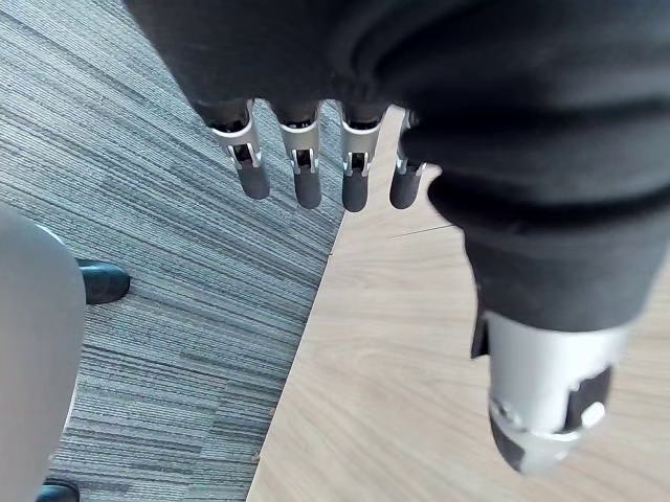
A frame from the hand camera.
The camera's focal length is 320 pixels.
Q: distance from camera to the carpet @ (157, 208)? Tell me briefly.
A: From where the picture was taken, the carpet @ (157, 208) is about 0.549 m away.
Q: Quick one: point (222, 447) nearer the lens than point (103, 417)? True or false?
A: false
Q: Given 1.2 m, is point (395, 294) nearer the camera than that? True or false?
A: true
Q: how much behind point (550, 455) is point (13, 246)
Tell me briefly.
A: The camera's distance to point (13, 246) is greater than its distance to point (550, 455) by 0.035 m.
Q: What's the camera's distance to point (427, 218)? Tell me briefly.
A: Seen from the camera, point (427, 218) lies at a depth of 0.555 m.
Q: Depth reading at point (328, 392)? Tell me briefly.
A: In camera coordinates, point (328, 392) has a depth of 0.566 m.
